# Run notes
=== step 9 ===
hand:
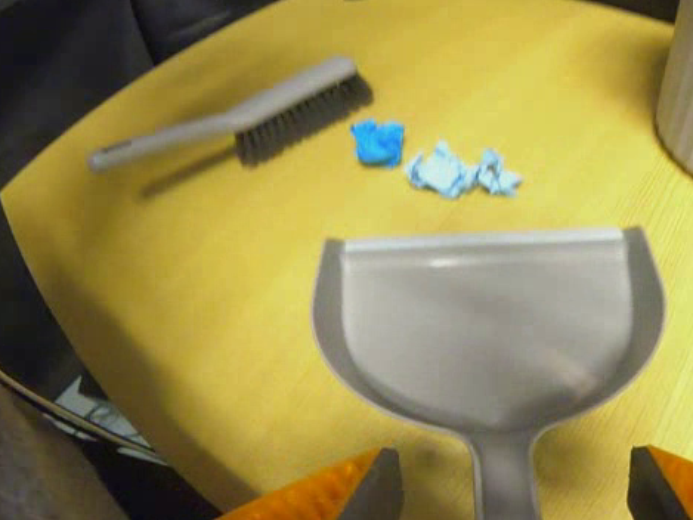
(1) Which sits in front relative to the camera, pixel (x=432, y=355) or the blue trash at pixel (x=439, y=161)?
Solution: pixel (x=432, y=355)
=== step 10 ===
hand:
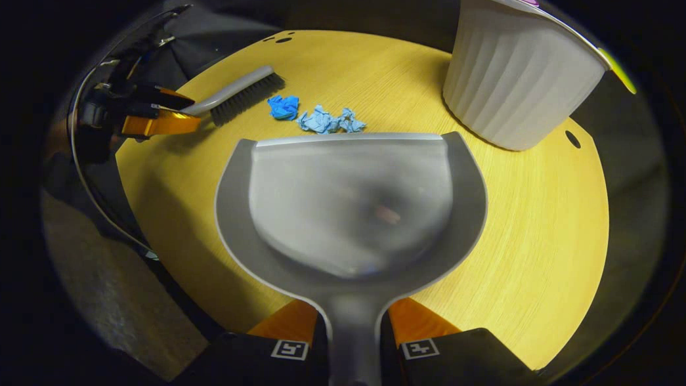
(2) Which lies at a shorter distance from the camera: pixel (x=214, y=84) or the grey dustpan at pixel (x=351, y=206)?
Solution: the grey dustpan at pixel (x=351, y=206)
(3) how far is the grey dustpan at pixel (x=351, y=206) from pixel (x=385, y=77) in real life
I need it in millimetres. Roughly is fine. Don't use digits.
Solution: three hundred seventeen millimetres
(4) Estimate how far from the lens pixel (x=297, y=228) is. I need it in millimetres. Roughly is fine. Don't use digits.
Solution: one hundred sixty-seven millimetres
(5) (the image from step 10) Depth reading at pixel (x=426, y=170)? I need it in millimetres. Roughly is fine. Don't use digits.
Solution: one hundred seventy-three millimetres
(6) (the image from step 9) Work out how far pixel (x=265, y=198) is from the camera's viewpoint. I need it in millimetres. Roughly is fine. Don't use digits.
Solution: four hundred fourteen millimetres
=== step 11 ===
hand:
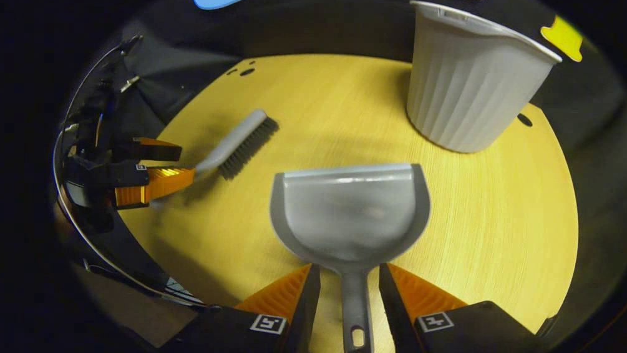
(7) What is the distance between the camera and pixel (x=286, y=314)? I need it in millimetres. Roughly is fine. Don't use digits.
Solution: seventy-nine millimetres
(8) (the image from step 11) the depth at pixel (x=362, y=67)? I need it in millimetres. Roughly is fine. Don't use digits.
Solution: four hundred eighty-four millimetres
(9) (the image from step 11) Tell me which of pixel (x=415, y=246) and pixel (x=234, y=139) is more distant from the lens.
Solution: pixel (x=234, y=139)
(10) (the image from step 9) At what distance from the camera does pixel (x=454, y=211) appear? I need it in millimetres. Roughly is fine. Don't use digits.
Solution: three hundred fifty-two millimetres
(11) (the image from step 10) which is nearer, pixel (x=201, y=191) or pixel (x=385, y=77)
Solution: pixel (x=201, y=191)
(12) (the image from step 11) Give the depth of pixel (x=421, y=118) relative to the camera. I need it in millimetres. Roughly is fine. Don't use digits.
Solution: two hundred ninety millimetres
